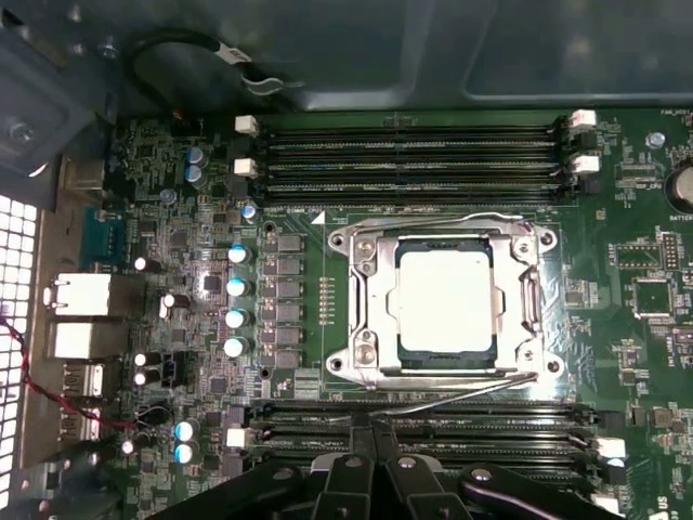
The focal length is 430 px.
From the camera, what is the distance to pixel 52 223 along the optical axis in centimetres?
17.3

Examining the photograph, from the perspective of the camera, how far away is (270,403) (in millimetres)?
183

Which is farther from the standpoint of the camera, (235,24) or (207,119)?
(207,119)

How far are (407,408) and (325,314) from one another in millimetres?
54

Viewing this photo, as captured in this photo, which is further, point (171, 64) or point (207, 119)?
point (207, 119)

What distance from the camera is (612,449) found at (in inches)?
6.41

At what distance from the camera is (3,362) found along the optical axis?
0.152 metres

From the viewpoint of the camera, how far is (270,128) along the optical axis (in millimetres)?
198

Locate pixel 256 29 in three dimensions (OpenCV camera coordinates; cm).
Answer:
(-3.3, -8.6, 15.6)

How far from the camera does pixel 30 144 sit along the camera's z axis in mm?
144

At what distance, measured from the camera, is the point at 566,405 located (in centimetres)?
18.1

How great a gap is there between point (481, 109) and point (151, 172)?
0.161 m

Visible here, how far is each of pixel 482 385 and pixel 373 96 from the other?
0.139m

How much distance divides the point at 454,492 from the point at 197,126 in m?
0.190

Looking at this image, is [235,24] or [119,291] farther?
[119,291]

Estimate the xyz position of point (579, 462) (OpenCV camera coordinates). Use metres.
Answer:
(0.095, 0.080, 0.173)

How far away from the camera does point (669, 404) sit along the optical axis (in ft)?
0.595
